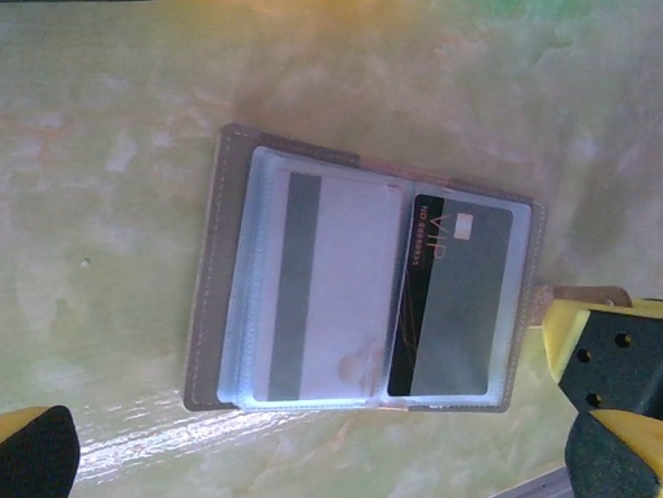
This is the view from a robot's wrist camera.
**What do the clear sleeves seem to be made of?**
They seem to be made of transparent, flexible plastic.

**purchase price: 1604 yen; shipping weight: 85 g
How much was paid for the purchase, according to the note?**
1604 yen

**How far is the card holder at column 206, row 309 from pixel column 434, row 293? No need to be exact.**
The real-world distance between the card holder at column 206, row 309 and pixel column 434, row 293 is approximately 96 mm.

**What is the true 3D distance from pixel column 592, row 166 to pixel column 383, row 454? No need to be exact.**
Going straight from pixel column 592, row 166 to pixel column 383, row 454 covers 178 mm.

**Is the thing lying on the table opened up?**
Yes, it is lying open on the table.

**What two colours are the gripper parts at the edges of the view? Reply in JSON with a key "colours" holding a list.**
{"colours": ["black", "yellow"]}

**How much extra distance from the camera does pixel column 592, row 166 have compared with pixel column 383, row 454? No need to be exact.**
Depth-wise, pixel column 592, row 166 exceeds pixel column 383, row 454 by 38 mm.

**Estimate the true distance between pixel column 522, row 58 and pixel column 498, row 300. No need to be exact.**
Taking depth into account, pixel column 522, row 58 and pixel column 498, row 300 are 115 mm apart.

